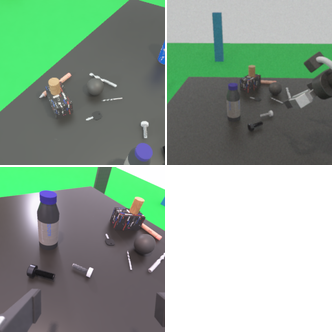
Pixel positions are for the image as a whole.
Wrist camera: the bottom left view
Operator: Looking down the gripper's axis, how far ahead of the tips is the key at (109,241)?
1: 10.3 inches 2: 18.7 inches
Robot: 1
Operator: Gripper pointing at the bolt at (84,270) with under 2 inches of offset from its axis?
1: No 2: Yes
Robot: 2
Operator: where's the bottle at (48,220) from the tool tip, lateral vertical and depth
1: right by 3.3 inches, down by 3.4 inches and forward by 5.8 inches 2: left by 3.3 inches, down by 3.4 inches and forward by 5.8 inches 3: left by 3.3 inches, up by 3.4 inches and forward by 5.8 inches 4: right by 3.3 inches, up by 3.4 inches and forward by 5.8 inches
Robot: 3
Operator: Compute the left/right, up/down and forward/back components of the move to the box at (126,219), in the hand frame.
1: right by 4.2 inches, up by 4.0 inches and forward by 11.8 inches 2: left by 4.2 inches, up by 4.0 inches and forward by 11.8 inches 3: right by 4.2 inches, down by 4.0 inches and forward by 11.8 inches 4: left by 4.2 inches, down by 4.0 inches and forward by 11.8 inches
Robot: 1
